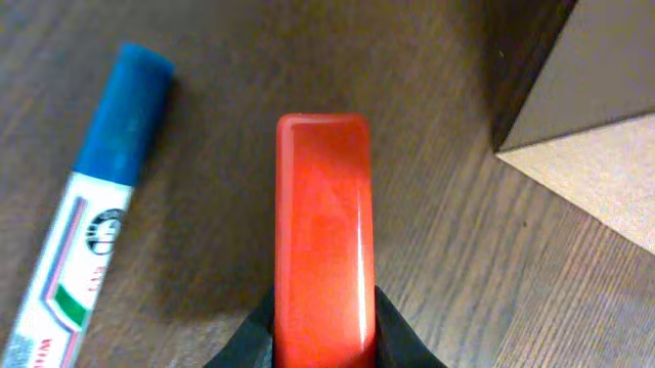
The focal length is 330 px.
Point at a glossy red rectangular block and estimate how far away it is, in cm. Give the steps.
Pixel: (322, 235)
Edge pixels: (275, 240), (373, 240)
Size in pixels = 373 - 275 = 98 px
Physical size ≈ 2.2 cm
Depth = focal length * physical size / size in pixels = 330 * 2.2 / 98 = 7.4 cm
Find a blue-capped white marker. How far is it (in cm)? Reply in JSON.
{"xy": [88, 235], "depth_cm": 8.8}
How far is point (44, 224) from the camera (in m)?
0.10
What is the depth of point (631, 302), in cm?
11.8
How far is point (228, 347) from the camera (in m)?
0.06
